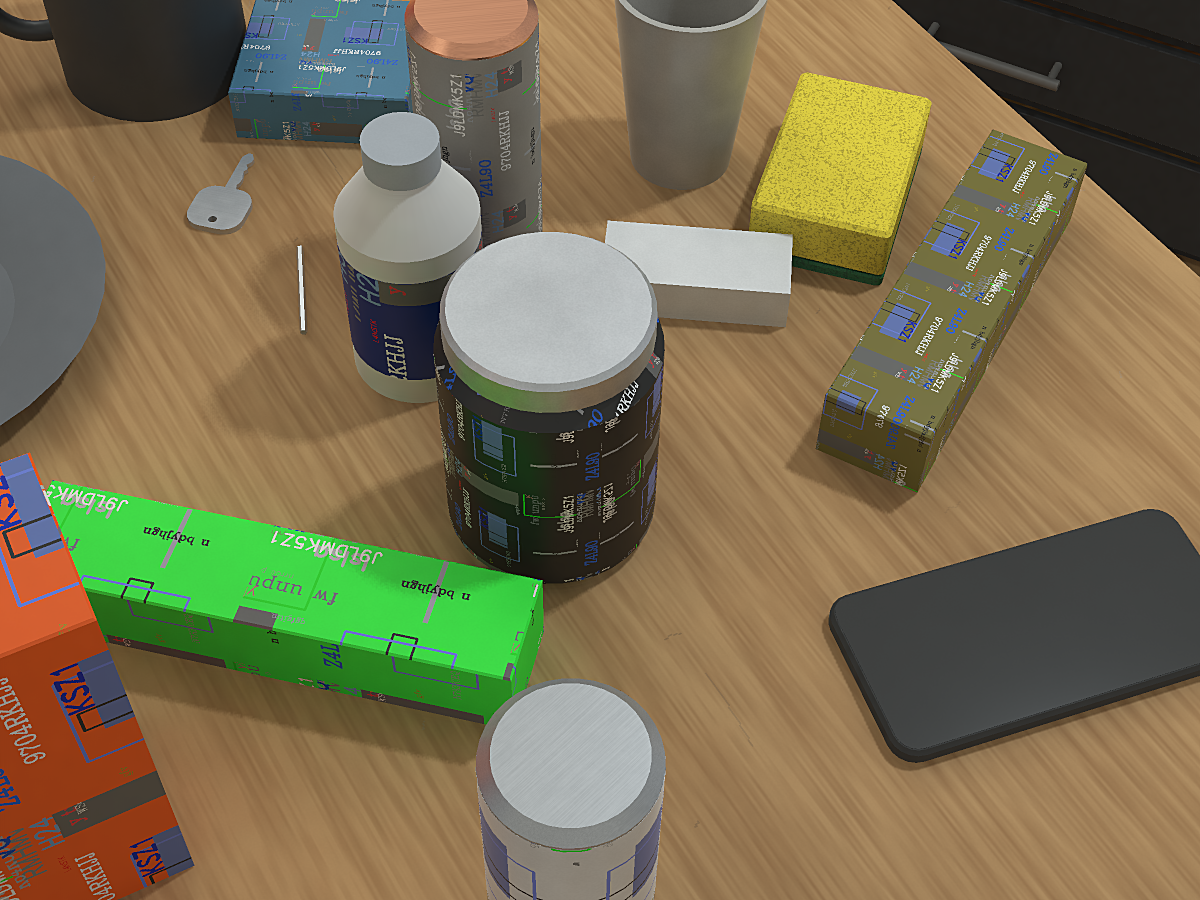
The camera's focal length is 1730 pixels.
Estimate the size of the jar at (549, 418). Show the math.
Actual size ≈ 13.6 cm
Endpoints: (549, 232), (549, 583)
Size in the image = 583 − 232 = 351 px
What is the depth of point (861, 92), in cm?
80.9
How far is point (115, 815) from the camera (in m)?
0.554
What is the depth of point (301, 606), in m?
0.625
